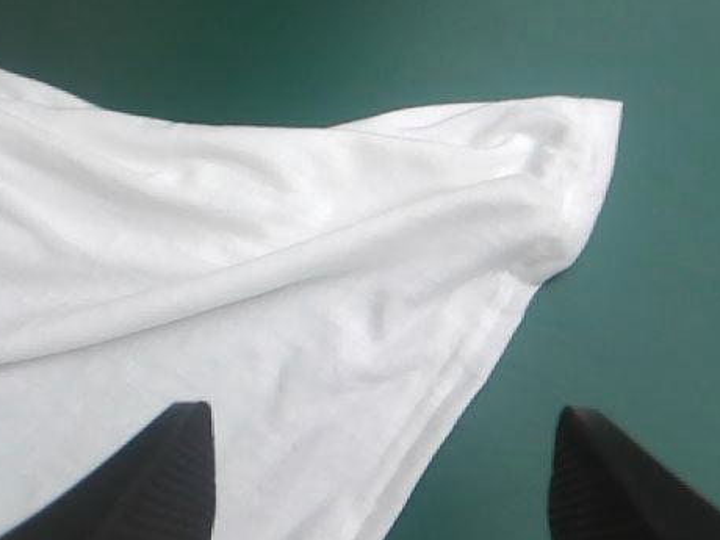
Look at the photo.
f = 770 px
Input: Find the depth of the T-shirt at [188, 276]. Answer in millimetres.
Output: approx. 366mm
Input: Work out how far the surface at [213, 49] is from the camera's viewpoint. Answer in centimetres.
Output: approx. 39.4cm
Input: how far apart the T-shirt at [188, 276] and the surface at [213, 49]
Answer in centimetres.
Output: approx. 11.9cm
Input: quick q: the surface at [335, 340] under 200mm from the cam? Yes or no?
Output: no
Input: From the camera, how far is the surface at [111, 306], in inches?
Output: approx. 14.2in
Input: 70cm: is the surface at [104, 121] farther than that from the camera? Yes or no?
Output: no
